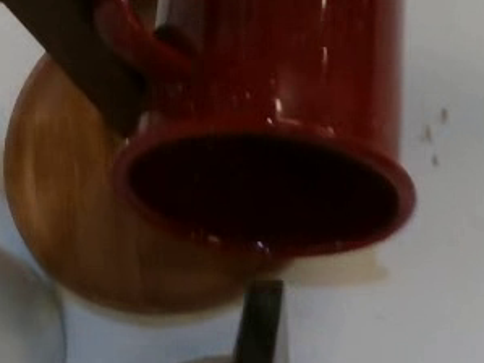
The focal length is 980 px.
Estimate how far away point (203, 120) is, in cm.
28.1
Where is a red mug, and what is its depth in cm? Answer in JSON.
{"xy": [305, 98], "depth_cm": 28.6}
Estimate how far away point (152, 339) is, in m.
0.401
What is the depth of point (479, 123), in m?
0.412
